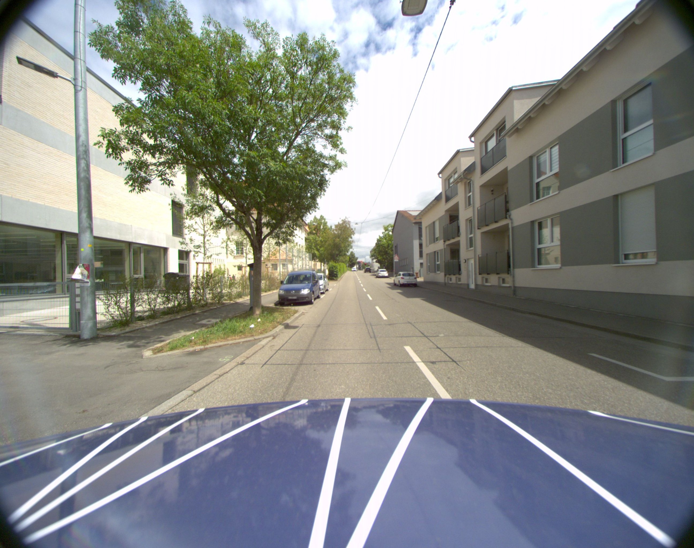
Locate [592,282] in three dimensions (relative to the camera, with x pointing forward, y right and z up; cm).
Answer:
(815, 816, -18)

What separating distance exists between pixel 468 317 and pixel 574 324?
2788 mm

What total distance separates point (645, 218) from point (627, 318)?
2.85 metres

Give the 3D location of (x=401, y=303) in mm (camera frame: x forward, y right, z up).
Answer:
(12450, 2718, -1373)

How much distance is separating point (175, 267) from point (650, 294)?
23530 millimetres

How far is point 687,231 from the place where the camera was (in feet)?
19.0

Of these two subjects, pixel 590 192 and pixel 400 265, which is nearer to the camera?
pixel 590 192

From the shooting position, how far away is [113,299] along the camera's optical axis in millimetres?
6463

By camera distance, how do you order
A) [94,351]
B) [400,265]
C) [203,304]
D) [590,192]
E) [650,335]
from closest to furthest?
[94,351]
[650,335]
[590,192]
[203,304]
[400,265]

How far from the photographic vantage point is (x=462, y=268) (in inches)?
704

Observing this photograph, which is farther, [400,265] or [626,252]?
[400,265]

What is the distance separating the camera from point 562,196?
922 centimetres

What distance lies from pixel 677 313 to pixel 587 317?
1846 mm

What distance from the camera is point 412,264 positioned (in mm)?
40907

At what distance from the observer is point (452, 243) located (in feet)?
64.0

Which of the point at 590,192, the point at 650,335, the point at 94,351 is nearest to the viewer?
the point at 94,351

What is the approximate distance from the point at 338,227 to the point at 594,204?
104ft

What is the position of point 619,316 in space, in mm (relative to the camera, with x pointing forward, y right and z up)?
(7384, 8213, -1196)

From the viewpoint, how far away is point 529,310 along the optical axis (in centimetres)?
937

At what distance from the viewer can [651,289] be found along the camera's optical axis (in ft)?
21.5

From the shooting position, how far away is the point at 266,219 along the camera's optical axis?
1072 cm

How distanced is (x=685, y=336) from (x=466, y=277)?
11.8m

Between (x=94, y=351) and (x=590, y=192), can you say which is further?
(x=590, y=192)
